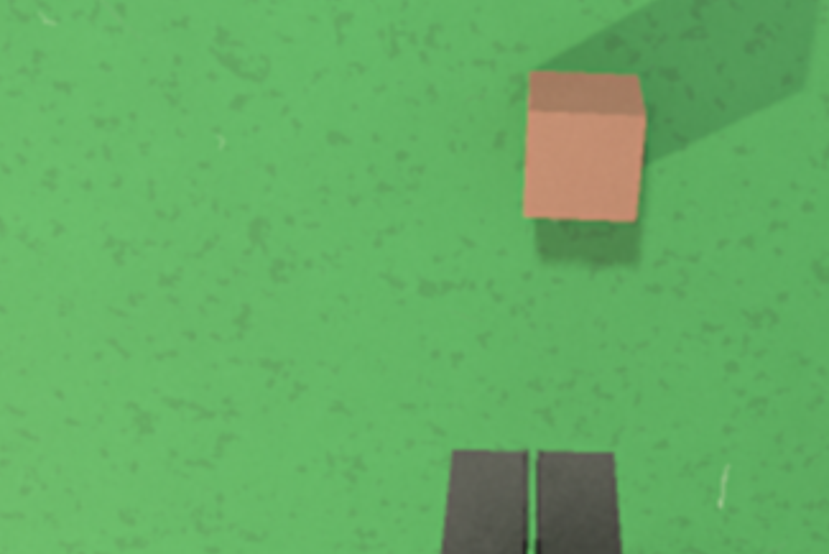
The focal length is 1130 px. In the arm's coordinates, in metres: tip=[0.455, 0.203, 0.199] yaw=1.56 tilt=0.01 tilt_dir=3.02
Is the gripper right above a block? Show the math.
Block: at (582, 146)
Going straight down, the gripper lands at: (536, 144)
Offset right in the picture ≈ 0.010 m
Offset up in the picture ≈ 0.000 m
Picture right, in the arm's axes = (cos(yaw), sin(yaw)) = (cos(1.56), sin(1.56)) = (0.011, 1.000)
Picture up, in the arm's axes = (-sin(yaw), cos(yaw)) = (-1.000, 0.011)
Move = offset right × picture right + offset up × picture up = 0.010 × (0.011, 1.000) + 0.000 × (-1.000, 0.011) = (0.000, 0.010) m
Goal = tip + move = (0.455, 0.203) + (0.000, 0.010) = (0.455, 0.213) m
Distance to move = √(0.000² + 0.010²) = 0.010 m
Lined up (within 0.02 m)? 0.010 < 0.02, so yes
